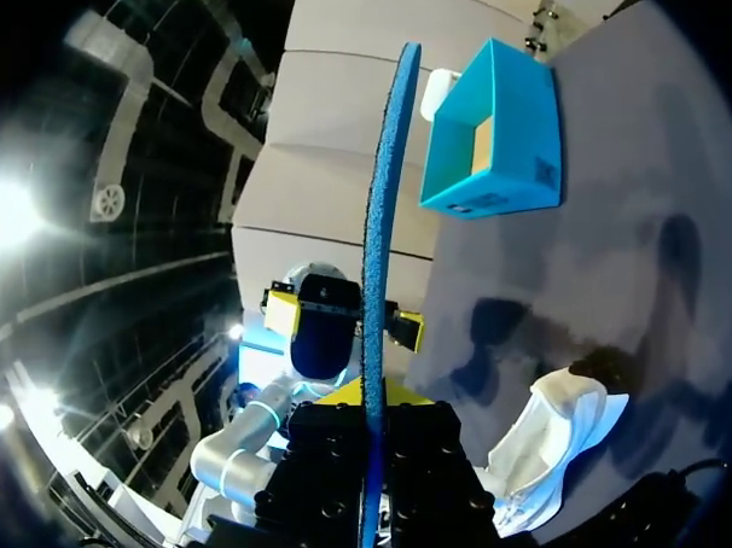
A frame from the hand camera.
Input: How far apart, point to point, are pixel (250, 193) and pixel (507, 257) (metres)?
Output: 1.676 metres
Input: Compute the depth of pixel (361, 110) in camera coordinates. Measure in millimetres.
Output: 1585 millimetres
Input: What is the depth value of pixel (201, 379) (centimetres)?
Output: 475.8 centimetres
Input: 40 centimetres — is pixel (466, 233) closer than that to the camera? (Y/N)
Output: N
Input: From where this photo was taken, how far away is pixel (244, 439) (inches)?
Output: 15.5 inches
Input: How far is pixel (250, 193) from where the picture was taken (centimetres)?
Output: 159.8 centimetres
